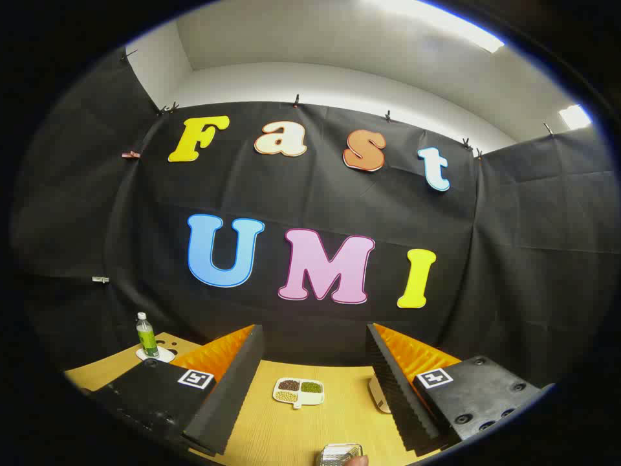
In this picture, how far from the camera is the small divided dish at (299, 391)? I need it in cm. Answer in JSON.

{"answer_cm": 47.3}

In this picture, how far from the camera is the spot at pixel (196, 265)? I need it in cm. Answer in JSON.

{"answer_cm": 75.3}

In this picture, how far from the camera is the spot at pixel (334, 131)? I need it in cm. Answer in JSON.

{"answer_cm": 81.3}

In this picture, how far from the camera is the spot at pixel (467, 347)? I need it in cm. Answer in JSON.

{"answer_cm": 64.0}

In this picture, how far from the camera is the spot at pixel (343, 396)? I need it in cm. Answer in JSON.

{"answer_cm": 45.9}

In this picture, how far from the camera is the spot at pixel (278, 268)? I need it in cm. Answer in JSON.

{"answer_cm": 75.7}

